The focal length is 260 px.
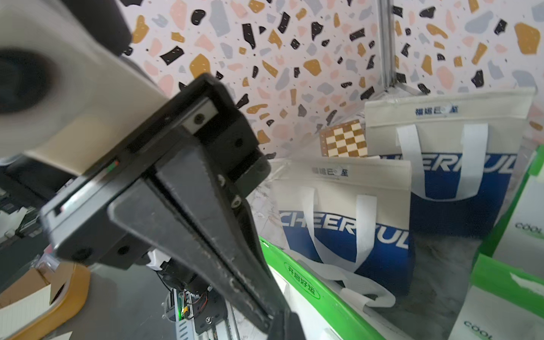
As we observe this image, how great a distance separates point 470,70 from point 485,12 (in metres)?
0.123

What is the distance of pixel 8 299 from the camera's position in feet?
2.180

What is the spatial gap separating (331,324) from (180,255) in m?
0.179

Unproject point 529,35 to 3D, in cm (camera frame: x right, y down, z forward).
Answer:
(48.5, -23.6, 46.2)

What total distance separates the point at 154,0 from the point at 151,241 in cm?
63.7

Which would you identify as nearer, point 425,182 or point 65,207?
point 65,207

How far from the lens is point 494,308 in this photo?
198 millimetres

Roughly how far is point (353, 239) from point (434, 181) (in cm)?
15.7

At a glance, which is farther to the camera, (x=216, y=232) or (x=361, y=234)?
(x=361, y=234)

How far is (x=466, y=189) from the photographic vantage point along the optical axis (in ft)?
1.186

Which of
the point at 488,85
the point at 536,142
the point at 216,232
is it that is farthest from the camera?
the point at 488,85

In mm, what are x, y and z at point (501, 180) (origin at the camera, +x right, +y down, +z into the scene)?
(327, 15, 343)

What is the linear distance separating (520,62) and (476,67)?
3.69 inches

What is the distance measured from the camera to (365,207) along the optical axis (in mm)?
323

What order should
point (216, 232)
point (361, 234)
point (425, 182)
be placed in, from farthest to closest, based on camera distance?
point (425, 182), point (361, 234), point (216, 232)

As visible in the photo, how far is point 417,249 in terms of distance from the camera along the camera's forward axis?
46.4cm

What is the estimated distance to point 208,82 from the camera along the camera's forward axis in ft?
0.426

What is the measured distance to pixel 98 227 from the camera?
0.109 m

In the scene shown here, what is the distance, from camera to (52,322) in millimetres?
654

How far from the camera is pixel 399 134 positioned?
0.371 m

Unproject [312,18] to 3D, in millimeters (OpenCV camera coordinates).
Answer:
(113, -381, 702)

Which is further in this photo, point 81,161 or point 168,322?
point 168,322

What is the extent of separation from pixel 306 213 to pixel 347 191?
0.263ft
